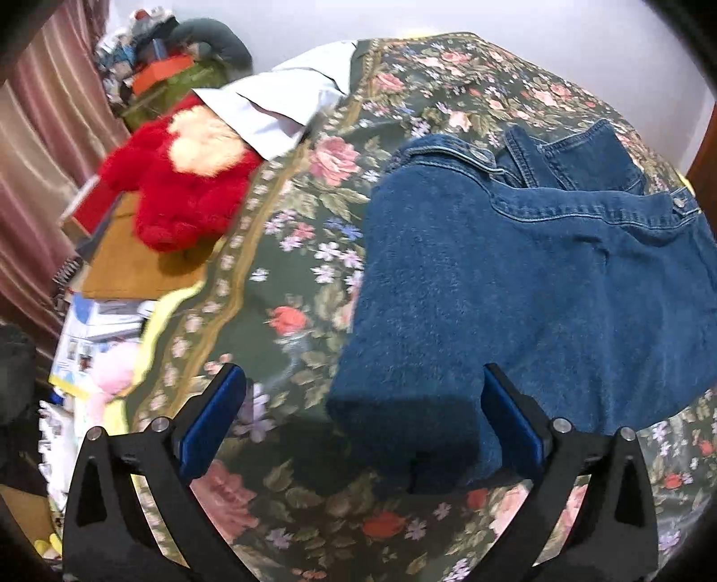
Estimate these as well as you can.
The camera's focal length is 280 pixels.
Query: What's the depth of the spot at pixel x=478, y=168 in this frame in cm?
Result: 15.7 centimetres
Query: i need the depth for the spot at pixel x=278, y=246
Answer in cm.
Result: 17.1 centimetres
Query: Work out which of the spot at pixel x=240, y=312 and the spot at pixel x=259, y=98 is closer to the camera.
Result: the spot at pixel x=240, y=312
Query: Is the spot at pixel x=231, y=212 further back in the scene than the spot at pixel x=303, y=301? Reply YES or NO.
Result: YES
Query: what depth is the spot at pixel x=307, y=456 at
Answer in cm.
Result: 11.3 centimetres
